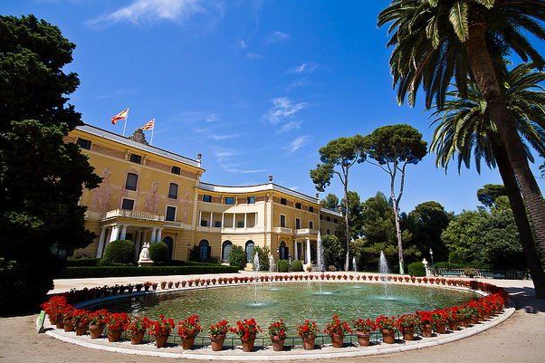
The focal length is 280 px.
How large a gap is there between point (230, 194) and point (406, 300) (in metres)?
29.6

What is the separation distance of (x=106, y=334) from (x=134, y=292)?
323 inches

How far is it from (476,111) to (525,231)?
6021 millimetres

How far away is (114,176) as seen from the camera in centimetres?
2879

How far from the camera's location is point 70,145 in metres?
10.6

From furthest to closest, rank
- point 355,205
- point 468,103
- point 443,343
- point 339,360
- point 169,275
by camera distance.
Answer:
point 355,205
point 169,275
point 468,103
point 443,343
point 339,360

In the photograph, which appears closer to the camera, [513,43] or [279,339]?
[279,339]

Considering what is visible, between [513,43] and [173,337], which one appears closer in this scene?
[173,337]

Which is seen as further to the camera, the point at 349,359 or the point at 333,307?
the point at 333,307

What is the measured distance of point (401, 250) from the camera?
1160 inches

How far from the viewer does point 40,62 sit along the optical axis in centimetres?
970

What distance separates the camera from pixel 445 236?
114 feet

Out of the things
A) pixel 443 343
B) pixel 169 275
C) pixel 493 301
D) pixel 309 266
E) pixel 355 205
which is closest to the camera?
pixel 443 343

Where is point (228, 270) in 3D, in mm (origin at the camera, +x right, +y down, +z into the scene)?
(-4587, 9249, 29230)

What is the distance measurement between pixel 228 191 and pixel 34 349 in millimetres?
34252

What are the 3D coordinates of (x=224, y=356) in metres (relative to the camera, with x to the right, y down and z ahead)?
(-0.95, 3.43, 5.54)

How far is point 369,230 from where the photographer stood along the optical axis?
35.0m

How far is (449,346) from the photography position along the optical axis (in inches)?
242

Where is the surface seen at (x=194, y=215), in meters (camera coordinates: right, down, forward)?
(-10.04, 4.41, 35.79)

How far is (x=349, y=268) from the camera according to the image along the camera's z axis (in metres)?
38.5

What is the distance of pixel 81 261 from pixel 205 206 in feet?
58.4

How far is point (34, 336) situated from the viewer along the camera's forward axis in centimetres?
675

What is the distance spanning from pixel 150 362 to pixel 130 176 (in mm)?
28713
